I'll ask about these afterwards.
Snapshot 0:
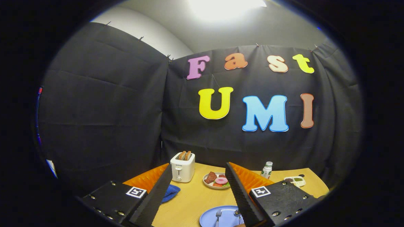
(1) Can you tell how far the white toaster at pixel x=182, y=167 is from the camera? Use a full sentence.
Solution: The estimated depth of the white toaster at pixel x=182, y=167 from the camera is 51.7cm.
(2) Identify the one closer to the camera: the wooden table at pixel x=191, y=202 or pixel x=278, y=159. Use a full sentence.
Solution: In this photo, of the wooden table at pixel x=191, y=202 and pixel x=278, y=159, the one closer to the camera is the wooden table at pixel x=191, y=202.
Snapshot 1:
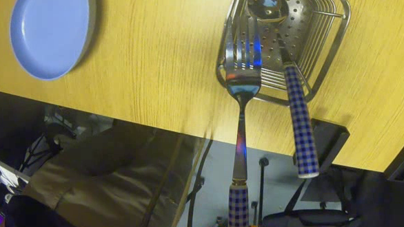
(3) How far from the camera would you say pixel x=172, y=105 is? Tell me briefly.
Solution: Along the camera's viewing axis, pixel x=172, y=105 is 31.3cm out.
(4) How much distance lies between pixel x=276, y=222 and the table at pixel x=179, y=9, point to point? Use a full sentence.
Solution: The Euclidean distance from pixel x=276, y=222 to the table at pixel x=179, y=9 measures 92.5cm.
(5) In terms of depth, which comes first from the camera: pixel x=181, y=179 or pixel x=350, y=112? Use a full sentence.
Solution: Of pixel x=181, y=179 and pixel x=350, y=112, the shallower in depth is pixel x=350, y=112.
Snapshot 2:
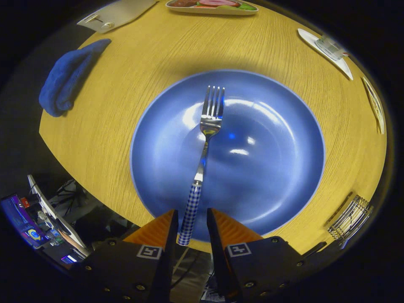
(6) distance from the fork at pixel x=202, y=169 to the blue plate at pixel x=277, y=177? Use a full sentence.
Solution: The distance from the fork at pixel x=202, y=169 to the blue plate at pixel x=277, y=177 is 8.6cm.
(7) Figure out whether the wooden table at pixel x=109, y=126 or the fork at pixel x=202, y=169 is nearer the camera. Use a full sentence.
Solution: When the fork at pixel x=202, y=169 and the wooden table at pixel x=109, y=126 are compared by distance to the camera, the closer is the fork.
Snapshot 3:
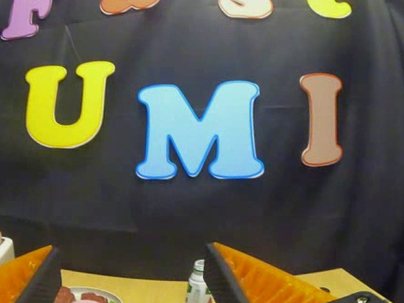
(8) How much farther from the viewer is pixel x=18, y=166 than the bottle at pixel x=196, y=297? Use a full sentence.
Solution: Relative to the camera, pixel x=18, y=166 is deeper than the bottle at pixel x=196, y=297 by 38.8cm.
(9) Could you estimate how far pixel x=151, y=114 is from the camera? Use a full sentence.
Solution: As far as I can tell, pixel x=151, y=114 is 90.6cm from the camera.
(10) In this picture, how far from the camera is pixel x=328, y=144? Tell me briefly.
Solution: Along the camera's viewing axis, pixel x=328, y=144 is 88.4cm out.
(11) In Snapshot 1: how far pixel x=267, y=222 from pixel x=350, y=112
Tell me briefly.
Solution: The estimated distance from pixel x=350, y=112 to pixel x=267, y=222 is 78.9cm.
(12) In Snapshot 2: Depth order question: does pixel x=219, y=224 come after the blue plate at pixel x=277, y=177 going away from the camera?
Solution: No
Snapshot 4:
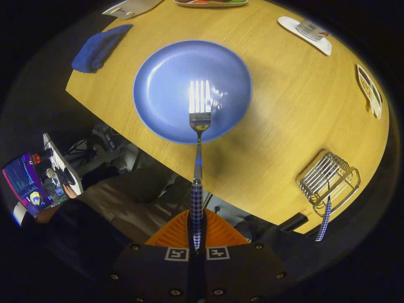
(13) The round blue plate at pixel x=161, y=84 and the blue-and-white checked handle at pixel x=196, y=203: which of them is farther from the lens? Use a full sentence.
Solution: Measured from the camera, the farther of the round blue plate at pixel x=161, y=84 and the blue-and-white checked handle at pixel x=196, y=203 is the round blue plate.
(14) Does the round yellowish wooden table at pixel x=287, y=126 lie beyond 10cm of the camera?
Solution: Yes
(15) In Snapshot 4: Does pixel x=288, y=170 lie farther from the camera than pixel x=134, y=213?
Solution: No
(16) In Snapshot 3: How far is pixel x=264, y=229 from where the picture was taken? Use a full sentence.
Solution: From where the picture was taken, pixel x=264, y=229 is about 87.6cm away.
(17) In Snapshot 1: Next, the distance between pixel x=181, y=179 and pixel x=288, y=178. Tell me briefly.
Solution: Pixel x=181, y=179 and pixel x=288, y=178 are 95.4cm apart.
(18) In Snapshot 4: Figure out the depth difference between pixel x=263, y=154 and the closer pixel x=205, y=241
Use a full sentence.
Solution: Relative to the camera, pixel x=263, y=154 is deeper than pixel x=205, y=241 by 14.5cm.
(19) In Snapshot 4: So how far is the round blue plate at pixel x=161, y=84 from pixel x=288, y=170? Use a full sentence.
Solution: The direct distance between the round blue plate at pixel x=161, y=84 and pixel x=288, y=170 works out to 28.7cm.
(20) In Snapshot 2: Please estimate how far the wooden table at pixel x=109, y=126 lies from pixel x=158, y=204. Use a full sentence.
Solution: The wooden table at pixel x=109, y=126 and pixel x=158, y=204 sit about 13.1cm from each other.
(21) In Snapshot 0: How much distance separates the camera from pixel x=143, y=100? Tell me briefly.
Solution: Pixel x=143, y=100 sits 99.0cm from the camera.
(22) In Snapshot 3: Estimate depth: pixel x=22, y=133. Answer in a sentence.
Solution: The distance from the camera to pixel x=22, y=133 comes out to 91.2cm.
